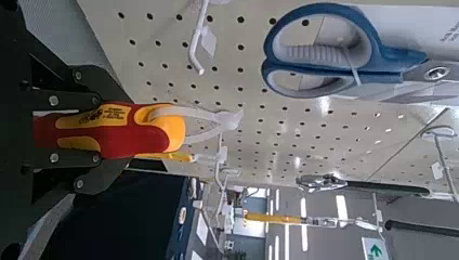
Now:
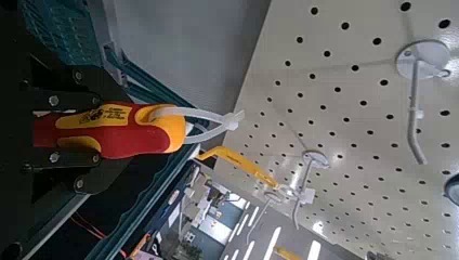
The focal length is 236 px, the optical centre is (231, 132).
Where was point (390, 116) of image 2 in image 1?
[242, 46]
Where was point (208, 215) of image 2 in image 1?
[236, 217]
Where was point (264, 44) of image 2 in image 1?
[104, 36]
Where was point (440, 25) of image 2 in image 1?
out of view
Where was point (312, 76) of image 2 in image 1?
[159, 44]
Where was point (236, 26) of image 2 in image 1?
[85, 32]
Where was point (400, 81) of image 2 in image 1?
[220, 10]
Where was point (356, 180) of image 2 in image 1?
[272, 119]
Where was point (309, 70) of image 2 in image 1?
[153, 40]
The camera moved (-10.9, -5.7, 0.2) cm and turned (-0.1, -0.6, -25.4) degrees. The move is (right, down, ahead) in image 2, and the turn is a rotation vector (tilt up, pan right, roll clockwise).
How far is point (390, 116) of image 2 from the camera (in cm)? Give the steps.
Match in image 1: (242, 46)
Lens distortion: small
With the camera's turn undone = (242, 46) rotated by (0.1, 0.6, 25.4) degrees = (280, 59)
Disparity in x = 280 − 390 = -110 px
Pixels from centre = 280 − 231 = 49 px
Depth = (focal length × move right − pixels from centre × move ahead) ÷ disparity = (236 × (-10.9) − 49 × 0.2) ÷ (-110) = (-2572.4 − 9.8) ÷ (-110) = -2582.2 ÷ (-110) = 23.5 cm
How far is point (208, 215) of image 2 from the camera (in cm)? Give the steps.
Match in image 1: (236, 217)
Lens distortion: small
With the camera's turn undone = (236, 217) rotated by (0.1, 0.6, 25.4) degrees = (202, 211)
Disparity in x = 202 − 208 = -6 px, too small to triangulate
Depth ≈ 415.9 cm
